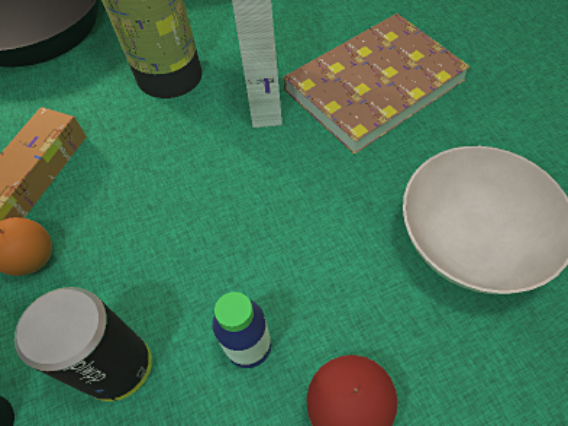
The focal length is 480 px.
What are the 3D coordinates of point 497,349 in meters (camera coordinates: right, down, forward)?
(0.217, 0.139, 0.451)

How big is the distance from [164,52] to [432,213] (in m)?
0.37

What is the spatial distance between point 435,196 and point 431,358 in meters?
0.19

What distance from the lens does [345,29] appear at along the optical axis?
2.378ft

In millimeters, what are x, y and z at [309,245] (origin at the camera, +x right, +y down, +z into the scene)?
(30, 37, 530)

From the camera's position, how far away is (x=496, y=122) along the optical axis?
2.014 feet

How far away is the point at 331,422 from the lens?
0.37 meters

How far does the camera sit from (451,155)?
52.1 centimetres

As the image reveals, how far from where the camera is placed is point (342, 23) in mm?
732

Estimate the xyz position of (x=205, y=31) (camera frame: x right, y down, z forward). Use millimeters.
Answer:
(-110, -262, 735)

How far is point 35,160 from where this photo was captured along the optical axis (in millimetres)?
570

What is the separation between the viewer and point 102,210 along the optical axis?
0.57 meters

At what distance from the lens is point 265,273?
1.690ft

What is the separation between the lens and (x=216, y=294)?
505 mm
